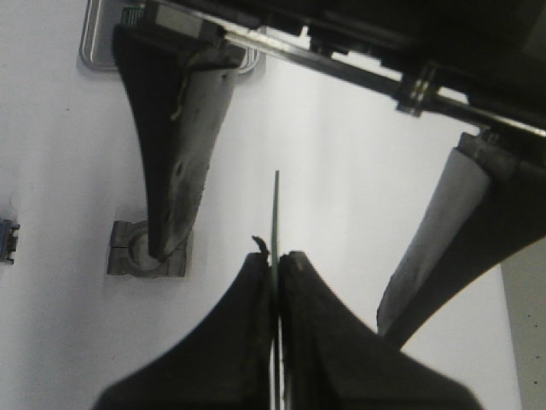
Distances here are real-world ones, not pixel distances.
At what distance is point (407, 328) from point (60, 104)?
1.052 ft

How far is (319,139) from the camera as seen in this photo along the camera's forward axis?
33.8 cm

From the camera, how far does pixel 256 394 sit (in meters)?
0.061

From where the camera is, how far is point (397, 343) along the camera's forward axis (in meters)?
0.129

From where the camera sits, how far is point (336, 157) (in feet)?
1.095

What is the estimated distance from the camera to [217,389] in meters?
0.056

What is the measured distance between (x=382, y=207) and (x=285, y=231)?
78mm

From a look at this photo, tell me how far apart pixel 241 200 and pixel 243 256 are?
0.043 meters

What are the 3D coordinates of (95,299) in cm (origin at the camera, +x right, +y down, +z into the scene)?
(-12.6, 8.0, 29.8)

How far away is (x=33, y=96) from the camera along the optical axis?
342 millimetres

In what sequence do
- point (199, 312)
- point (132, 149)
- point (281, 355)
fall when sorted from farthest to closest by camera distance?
point (132, 149) > point (199, 312) > point (281, 355)

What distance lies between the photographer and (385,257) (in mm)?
312

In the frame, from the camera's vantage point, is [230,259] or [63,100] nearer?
[230,259]

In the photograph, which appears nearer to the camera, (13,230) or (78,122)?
(13,230)

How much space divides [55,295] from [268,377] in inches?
10.66

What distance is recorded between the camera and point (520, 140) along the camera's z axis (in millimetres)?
99

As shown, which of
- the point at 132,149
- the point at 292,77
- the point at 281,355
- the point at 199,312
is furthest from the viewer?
the point at 292,77

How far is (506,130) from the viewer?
10.7 centimetres

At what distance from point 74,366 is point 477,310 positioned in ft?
0.928

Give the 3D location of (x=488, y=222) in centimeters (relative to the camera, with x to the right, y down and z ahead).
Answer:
(5.3, 0.9, 10.4)

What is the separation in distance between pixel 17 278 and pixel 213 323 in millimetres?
280

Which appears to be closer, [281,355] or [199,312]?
[281,355]

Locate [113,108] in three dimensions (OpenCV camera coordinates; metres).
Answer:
(-0.130, -0.063, 0.341)
